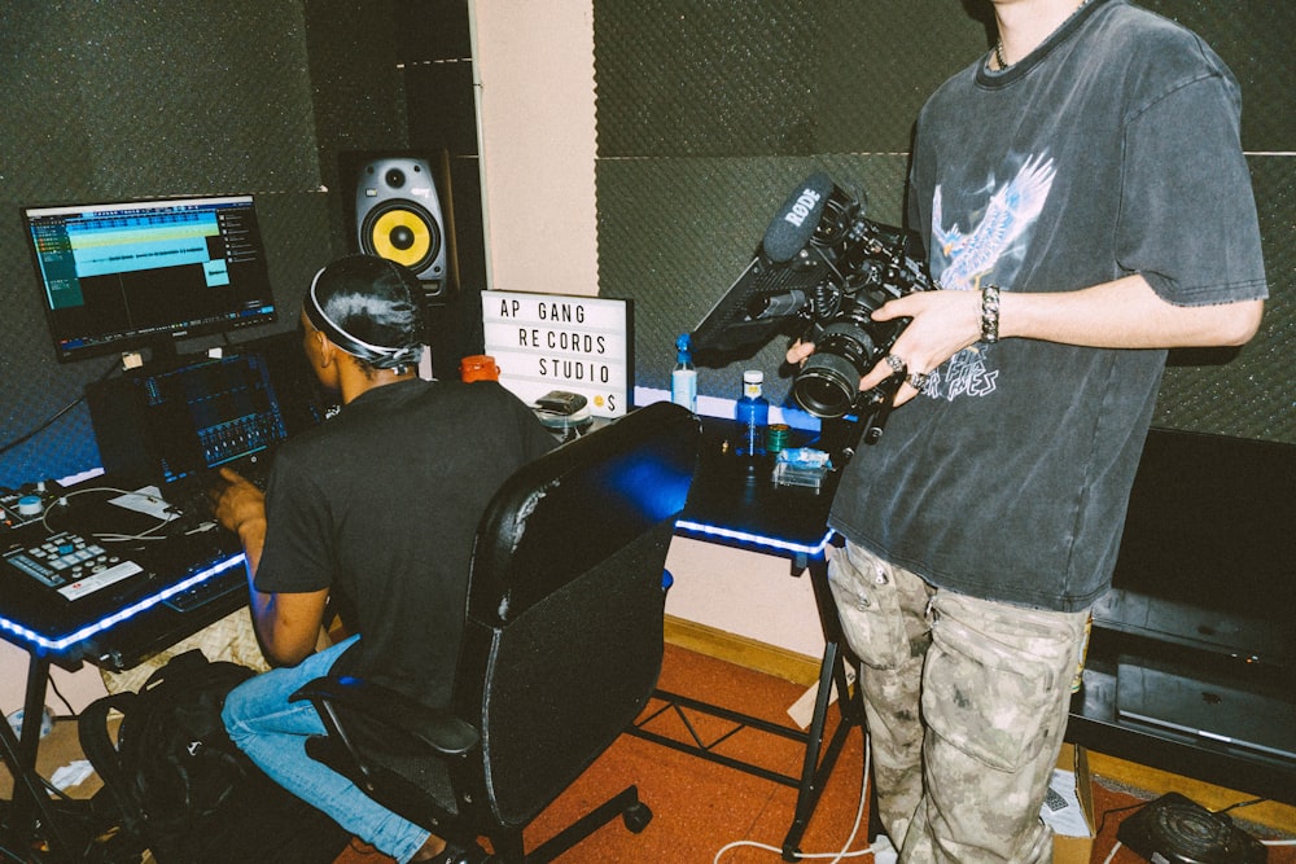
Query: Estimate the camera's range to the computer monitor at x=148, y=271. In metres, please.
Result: 1.763 metres
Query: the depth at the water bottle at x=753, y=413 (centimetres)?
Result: 200.5 centimetres
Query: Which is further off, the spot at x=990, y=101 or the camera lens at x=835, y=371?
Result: the spot at x=990, y=101
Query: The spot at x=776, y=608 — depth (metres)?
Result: 2.216 metres
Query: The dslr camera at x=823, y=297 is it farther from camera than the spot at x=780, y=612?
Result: no
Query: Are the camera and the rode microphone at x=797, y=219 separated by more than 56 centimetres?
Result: yes
